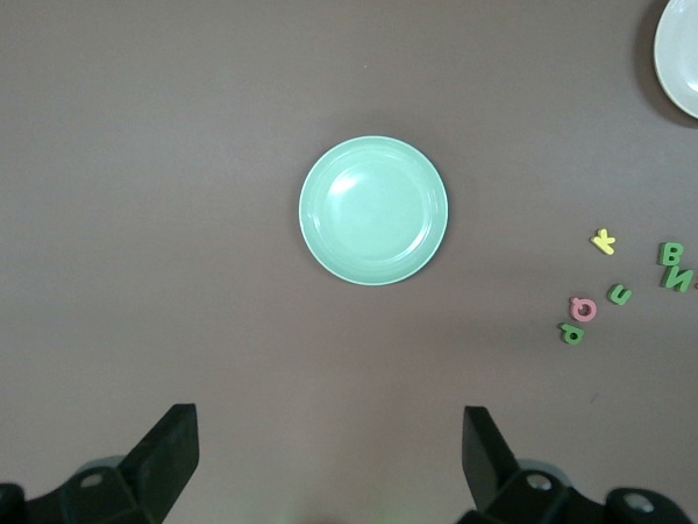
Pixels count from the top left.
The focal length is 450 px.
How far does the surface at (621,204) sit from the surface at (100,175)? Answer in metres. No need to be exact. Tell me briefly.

The straight-line distance between the surface at (100,175) and the surface at (621,204) is 0.73 metres.

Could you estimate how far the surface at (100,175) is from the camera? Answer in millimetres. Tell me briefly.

From the lens, the surface at (100,175) is about 653 millimetres away.

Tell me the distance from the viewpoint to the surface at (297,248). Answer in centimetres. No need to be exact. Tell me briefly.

Along the camera's viewing axis, the surface at (297,248) is 65 centimetres out.

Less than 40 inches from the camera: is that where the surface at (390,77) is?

Yes

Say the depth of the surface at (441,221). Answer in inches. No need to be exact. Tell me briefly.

In camera coordinates, the surface at (441,221) has a depth of 24 inches.

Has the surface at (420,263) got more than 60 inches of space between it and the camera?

No

